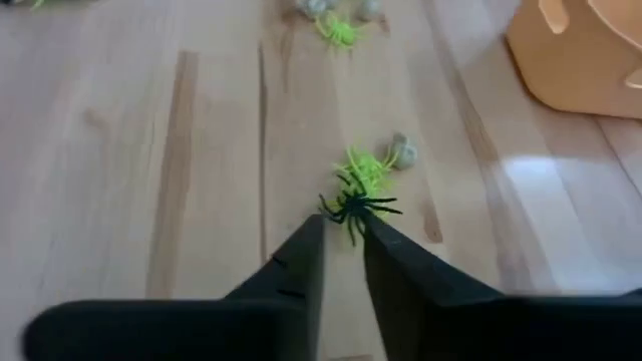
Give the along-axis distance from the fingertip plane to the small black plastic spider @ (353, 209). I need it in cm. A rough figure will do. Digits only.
4
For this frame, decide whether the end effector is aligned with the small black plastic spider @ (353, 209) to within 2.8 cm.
Yes.
